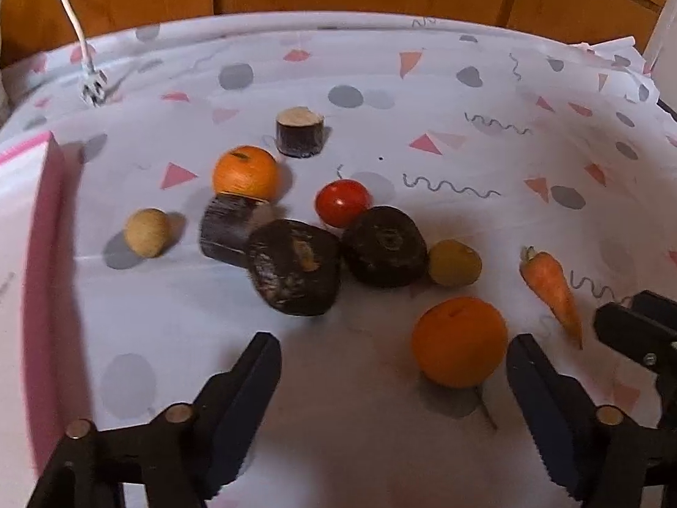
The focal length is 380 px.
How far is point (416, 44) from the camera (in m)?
0.413
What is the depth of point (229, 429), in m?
0.071
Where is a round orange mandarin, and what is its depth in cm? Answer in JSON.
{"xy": [458, 340], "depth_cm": 14.3}
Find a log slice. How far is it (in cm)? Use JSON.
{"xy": [300, 130], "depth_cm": 23.9}
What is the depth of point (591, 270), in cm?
22.6
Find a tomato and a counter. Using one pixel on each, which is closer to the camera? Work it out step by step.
Tomato: at (342, 202), depth ≈ 20.3 cm
Counter: at (518, 152), depth ≈ 30.6 cm
Comparison: 20.3 < 30.6
Closer: tomato
